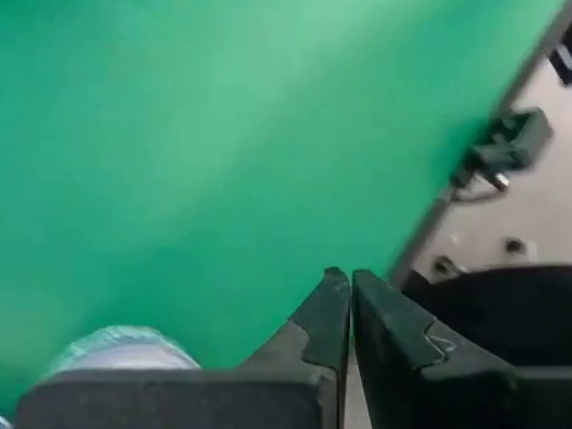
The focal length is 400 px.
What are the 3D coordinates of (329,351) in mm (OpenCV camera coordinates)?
(7, 22, 62)

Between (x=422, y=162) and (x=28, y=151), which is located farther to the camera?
(x=422, y=162)

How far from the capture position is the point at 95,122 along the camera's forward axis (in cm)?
21.7

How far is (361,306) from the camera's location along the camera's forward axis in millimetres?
86

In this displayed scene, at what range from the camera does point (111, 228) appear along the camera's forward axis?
221mm

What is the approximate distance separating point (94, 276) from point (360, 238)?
0.169 m

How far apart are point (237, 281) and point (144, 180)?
0.263 ft

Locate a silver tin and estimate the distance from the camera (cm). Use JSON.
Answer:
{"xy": [118, 351], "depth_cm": 19.2}

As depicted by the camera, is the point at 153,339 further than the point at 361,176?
No

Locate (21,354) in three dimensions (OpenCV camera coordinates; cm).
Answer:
(-13.0, 6.9, 20.5)

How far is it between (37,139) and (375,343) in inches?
7.92

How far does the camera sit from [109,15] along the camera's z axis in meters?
0.218

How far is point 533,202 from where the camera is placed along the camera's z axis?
5.202ft

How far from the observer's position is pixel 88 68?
215 mm

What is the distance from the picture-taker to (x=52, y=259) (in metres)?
0.210

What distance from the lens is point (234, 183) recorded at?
0.247 meters

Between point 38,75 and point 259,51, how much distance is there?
12.0 centimetres

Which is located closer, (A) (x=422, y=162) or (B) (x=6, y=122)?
(B) (x=6, y=122)
